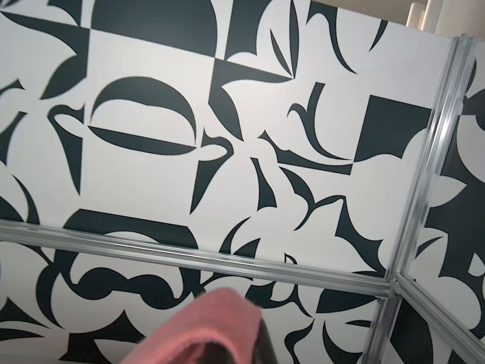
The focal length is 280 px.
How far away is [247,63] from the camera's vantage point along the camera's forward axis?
1.730ft

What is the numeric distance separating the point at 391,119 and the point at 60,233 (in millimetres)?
717

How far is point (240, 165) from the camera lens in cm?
57.2

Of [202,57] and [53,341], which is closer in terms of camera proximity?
[202,57]

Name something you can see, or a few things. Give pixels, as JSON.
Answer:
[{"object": "pink fabric", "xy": [177, 350]}]

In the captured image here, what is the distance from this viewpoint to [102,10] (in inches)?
20.08

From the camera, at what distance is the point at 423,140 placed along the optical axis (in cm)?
55.6

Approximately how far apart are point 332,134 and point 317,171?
0.078 m

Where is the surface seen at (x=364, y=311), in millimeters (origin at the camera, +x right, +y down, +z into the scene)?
(291, 287, 647)

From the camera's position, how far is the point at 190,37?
51.8 cm

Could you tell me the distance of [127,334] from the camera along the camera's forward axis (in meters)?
0.662

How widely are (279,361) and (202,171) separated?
470 mm

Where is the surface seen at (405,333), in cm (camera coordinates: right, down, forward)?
(34.8, 30.0, 57.6)

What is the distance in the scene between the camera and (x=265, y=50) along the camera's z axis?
522 mm

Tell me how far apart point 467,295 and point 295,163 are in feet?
1.198

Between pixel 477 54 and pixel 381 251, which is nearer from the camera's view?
pixel 477 54

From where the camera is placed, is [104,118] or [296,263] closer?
[104,118]

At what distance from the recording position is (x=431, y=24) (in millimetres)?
755
